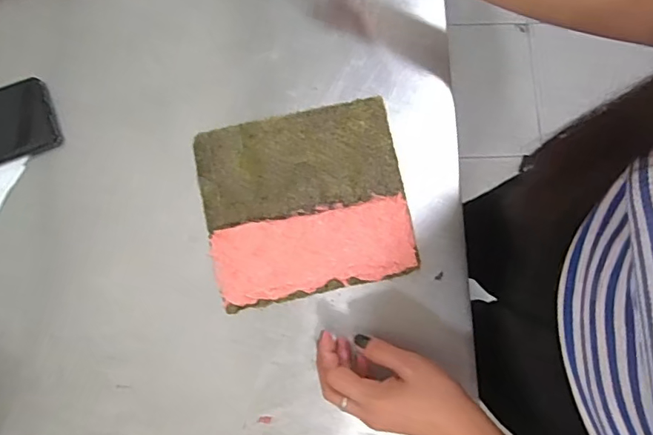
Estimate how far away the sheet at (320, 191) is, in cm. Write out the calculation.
Edges: (206, 225), (402, 183)
Actual size: about 20.2 cm
Size in pixels = sqrt((402 - 206)^2 + (225 - 183)^2) = 200 px
Focal length: about 490 px
Distance = focal length * actual size / size in pixels = 490 * 20.2 / 200 = 49.5 cm
